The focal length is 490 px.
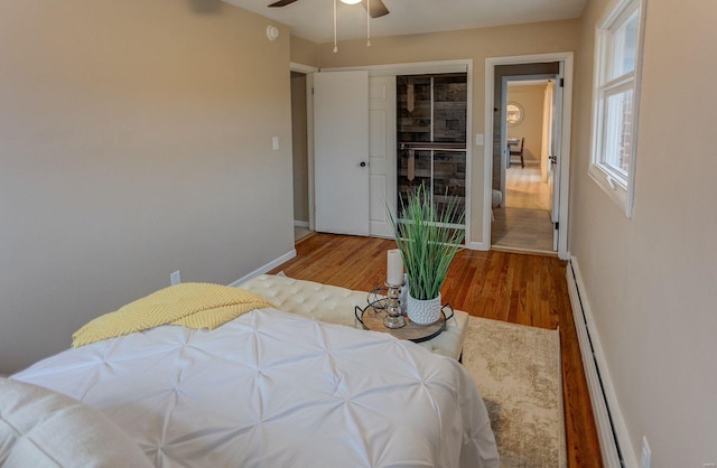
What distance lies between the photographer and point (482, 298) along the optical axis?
388cm

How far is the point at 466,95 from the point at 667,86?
12.8 feet

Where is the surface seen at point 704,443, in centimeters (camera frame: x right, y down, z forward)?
(75, 45, 106)

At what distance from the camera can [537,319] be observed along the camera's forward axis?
11.3 ft

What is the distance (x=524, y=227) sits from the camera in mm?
6359

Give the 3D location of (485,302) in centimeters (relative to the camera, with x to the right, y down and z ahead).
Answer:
(98, 53, 379)

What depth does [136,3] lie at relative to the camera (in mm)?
3014

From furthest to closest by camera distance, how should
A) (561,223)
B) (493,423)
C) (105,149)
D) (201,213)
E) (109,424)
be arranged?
(561,223), (201,213), (105,149), (493,423), (109,424)

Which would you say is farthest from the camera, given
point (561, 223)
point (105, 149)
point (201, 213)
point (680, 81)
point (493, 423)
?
point (561, 223)

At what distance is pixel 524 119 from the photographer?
43.6 ft

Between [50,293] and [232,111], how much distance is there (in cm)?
196

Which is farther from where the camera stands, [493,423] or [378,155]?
[378,155]

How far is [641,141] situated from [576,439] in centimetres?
130

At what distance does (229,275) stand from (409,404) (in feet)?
9.89

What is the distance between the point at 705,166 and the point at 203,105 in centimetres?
329

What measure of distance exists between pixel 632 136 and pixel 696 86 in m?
0.80

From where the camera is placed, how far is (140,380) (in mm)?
1427

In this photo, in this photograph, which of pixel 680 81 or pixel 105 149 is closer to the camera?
pixel 680 81

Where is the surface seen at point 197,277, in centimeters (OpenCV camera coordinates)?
(-122, 33, 372)

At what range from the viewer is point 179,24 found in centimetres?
337

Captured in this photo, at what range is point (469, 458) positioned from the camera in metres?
1.65

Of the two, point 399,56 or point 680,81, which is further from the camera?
point 399,56

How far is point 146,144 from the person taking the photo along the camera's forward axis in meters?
3.18
